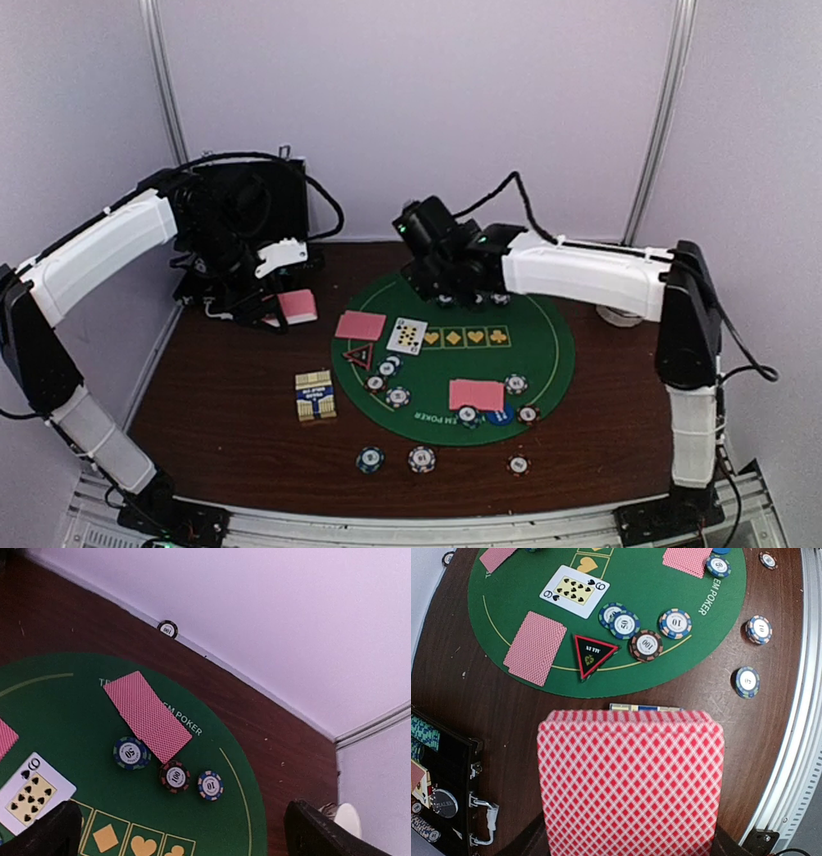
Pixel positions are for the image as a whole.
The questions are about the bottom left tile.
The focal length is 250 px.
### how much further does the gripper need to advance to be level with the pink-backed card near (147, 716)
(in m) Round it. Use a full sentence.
In the pointing direction, the distance still to close between the jaws and the pink-backed card near (147, 716) is 0.23 metres.

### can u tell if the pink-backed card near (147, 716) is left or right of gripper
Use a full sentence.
To grasp the pink-backed card near (147, 716), the jaws have to slide left.

